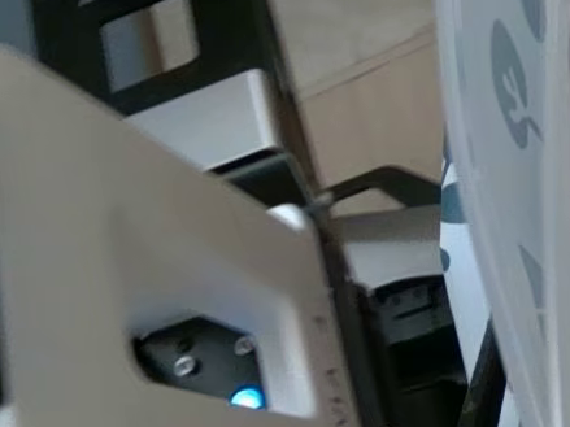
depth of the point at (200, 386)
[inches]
19.4 in

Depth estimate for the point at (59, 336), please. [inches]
9.8 in

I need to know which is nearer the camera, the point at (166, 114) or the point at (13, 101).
the point at (13, 101)

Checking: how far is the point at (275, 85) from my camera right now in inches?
20.3 in

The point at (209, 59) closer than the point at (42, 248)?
no

